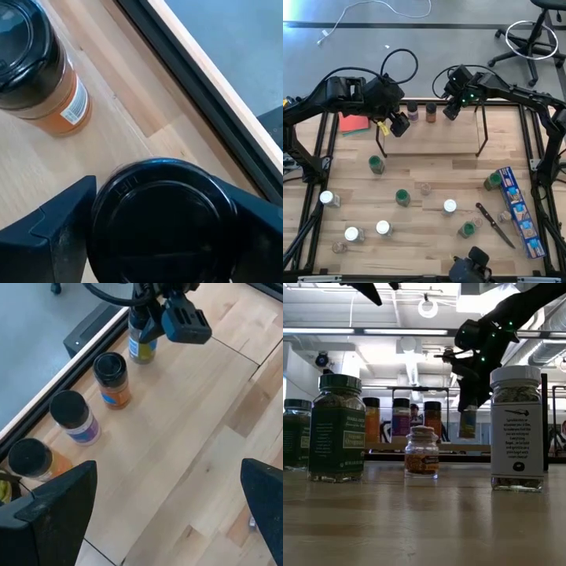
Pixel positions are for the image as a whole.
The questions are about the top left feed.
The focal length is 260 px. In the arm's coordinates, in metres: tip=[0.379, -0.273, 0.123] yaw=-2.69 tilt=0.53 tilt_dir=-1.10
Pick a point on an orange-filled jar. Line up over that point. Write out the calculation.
Orange-filled jar: at (0, 51)
Spot straight below the gripper: (151, 186)
Error right in the image ≈ -0.058 m
Error up in the image ≈ 0.049 m
Image right, in the arm's axes = (cos(yaw), sin(yaw)) = (cos(-2.69), sin(-2.69)) = (-0.900, -0.436)
Image up, in the arm's axes = (-sin(yaw), cos(yaw)) = (0.436, -0.900)
Move = error right × image right + error up × image up = -0.058 × (-0.900, -0.436) + 0.049 × (0.436, -0.900) = (0.074, -0.019) m
Goal = tip + move = (0.379, -0.273) + (0.074, -0.019) = (0.453, -0.292) m
Distance to move = √(0.074² + (-0.019)²) = 0.076 m
Lined up to begin with (within 0.02 m)? 0.076 ≥ 0.02, so no
